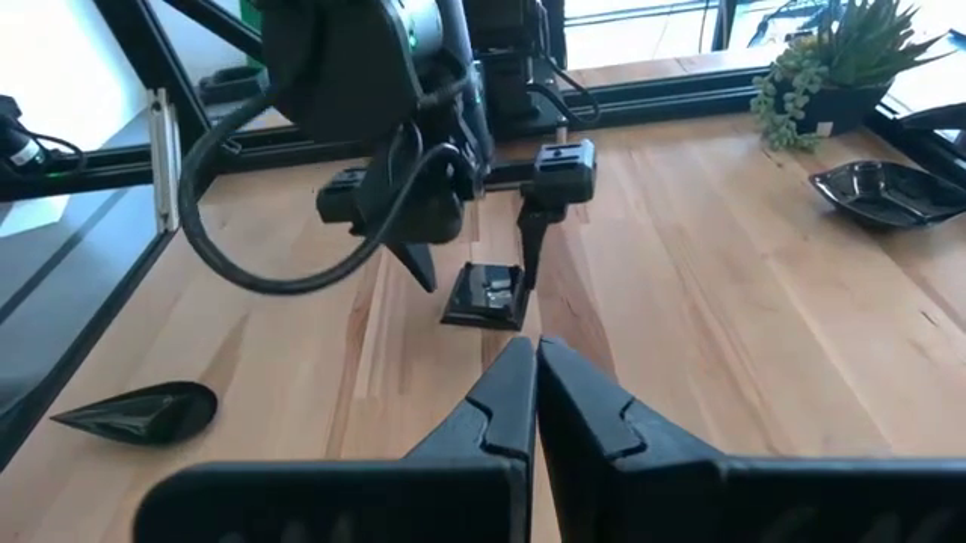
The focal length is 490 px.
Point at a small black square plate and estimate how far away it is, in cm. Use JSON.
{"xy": [488, 296], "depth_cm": 37.6}
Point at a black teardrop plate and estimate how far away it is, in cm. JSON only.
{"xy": [153, 417], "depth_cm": 32.2}
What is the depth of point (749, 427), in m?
0.28
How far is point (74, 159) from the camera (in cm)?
60.4
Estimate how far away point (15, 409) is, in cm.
35.0
